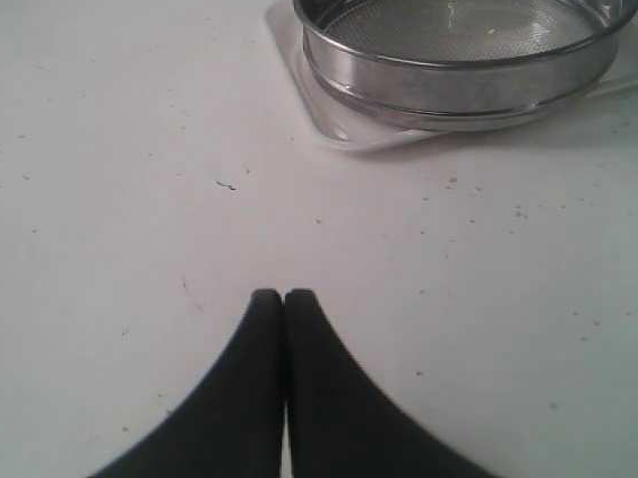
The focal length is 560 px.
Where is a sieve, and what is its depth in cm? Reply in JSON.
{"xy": [458, 76], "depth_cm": 28.7}
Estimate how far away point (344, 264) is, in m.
0.28
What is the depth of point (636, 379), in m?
0.22
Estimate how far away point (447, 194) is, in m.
0.30
